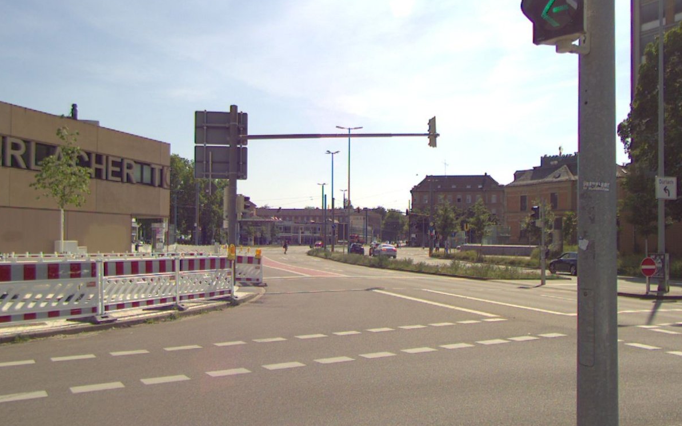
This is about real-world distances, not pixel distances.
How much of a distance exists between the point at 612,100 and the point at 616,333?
7.26m

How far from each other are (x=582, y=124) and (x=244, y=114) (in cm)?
1828

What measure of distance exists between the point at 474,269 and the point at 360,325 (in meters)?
19.6

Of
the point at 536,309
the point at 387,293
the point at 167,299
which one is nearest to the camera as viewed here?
the point at 167,299

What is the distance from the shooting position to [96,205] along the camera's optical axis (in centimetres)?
3062

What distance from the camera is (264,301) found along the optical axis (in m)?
13.7

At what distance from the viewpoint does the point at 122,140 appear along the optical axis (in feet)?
107

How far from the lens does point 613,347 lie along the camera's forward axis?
8087 millimetres

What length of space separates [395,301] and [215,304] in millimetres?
4224

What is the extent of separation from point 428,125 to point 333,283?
7.79 meters

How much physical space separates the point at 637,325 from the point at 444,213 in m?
60.9

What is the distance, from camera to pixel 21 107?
26.2 meters

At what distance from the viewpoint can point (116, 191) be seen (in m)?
32.1

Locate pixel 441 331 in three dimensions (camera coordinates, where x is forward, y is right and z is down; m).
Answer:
(9.22, 1.61, 1.85)

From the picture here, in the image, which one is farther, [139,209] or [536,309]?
[139,209]

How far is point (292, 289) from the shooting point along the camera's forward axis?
16.9 metres

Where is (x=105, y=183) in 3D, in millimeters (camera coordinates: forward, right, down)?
(31292, -13454, -1647)

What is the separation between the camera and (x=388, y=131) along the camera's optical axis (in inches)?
865

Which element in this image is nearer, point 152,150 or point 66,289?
point 66,289

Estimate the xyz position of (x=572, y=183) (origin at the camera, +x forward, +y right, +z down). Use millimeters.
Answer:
(3175, 1257, -155)

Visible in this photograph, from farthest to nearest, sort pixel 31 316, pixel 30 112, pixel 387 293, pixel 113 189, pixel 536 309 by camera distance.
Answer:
pixel 113 189 > pixel 30 112 > pixel 387 293 > pixel 536 309 > pixel 31 316

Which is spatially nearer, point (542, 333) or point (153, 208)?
point (542, 333)

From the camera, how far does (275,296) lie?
1508cm
